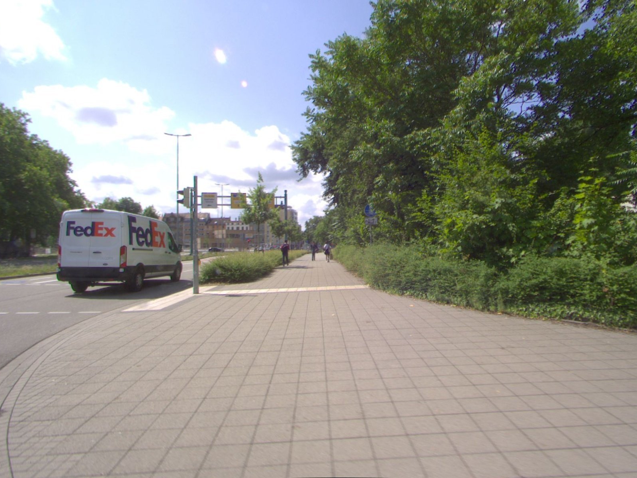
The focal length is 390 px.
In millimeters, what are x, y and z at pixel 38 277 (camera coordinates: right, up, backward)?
(-12385, -1631, -17976)

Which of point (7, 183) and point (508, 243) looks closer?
point (508, 243)

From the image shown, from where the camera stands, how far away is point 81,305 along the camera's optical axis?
10284mm

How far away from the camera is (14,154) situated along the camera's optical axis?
40.6 meters

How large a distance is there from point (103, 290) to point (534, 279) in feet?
43.0

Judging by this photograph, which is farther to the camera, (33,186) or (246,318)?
(33,186)

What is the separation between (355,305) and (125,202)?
268 feet

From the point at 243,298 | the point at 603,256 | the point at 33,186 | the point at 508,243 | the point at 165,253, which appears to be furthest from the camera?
the point at 33,186

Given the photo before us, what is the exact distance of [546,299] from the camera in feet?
22.4

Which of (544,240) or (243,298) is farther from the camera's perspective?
(243,298)

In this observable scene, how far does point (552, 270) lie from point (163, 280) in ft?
50.1

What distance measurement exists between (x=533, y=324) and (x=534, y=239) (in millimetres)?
2228

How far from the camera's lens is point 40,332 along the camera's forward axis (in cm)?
722

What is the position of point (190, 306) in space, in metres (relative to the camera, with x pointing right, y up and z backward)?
(-3.07, -1.56, -9.53)

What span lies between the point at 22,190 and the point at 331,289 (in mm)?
45647

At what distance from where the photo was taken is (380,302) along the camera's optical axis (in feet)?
29.2

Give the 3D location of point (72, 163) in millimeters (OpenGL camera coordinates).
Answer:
(-42922, 12722, -71001)

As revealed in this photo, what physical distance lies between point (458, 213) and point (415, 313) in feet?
10.3

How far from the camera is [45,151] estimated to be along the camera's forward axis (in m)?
41.6

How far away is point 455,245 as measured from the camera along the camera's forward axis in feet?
28.1

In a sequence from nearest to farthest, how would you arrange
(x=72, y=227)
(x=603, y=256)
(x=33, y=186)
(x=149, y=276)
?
(x=603, y=256) → (x=72, y=227) → (x=149, y=276) → (x=33, y=186)

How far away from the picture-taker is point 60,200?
52885 mm

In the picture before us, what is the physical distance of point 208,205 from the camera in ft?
150
